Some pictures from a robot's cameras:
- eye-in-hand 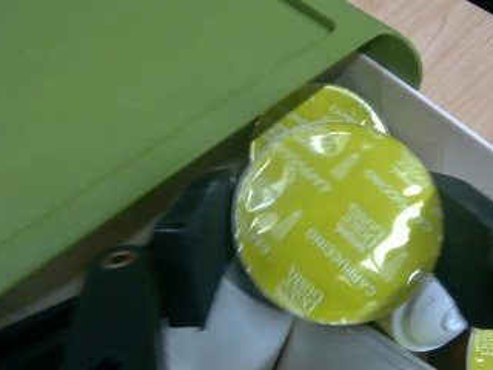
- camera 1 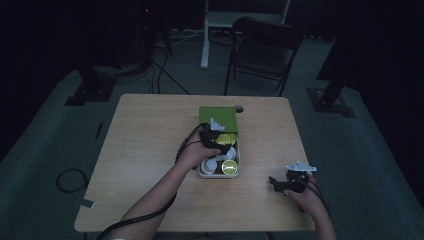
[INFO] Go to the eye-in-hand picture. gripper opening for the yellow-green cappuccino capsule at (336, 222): 0.05 m
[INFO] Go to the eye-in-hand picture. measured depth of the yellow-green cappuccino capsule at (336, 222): 0.08 m
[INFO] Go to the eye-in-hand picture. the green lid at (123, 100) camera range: 0.09 m
